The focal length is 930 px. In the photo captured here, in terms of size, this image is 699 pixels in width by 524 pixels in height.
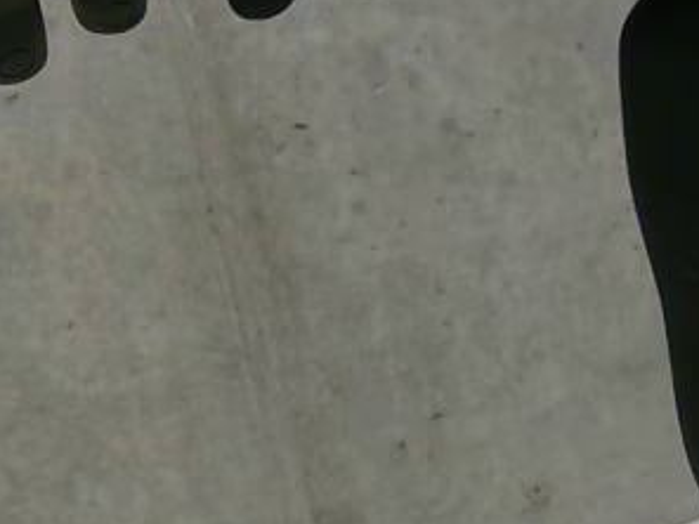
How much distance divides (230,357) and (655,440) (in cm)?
40.3

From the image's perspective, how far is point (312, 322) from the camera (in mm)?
748

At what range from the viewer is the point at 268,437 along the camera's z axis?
2.399 feet

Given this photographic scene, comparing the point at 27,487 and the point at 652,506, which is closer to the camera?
the point at 27,487

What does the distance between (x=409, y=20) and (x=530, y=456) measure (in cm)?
38.3

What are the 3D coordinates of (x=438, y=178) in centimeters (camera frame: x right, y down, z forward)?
(7.2, -6.8, 78.9)

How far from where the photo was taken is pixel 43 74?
0.689 metres

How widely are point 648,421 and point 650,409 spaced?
0.036 feet

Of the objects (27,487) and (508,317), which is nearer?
(27,487)

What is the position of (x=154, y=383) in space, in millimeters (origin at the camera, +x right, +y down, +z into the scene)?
(-150, 94, 704)

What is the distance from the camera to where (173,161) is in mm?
718

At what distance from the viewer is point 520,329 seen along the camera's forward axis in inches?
31.84

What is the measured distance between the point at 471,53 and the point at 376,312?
0.232 meters

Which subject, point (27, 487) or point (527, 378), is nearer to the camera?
point (27, 487)

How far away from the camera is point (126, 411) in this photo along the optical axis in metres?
0.696

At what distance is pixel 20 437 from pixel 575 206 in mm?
502

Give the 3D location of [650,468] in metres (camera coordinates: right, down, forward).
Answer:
(0.275, 0.190, 0.846)

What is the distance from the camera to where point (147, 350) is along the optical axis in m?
0.704

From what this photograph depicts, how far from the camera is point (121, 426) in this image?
0.694m

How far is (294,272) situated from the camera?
0.745m

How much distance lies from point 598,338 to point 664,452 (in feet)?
0.418
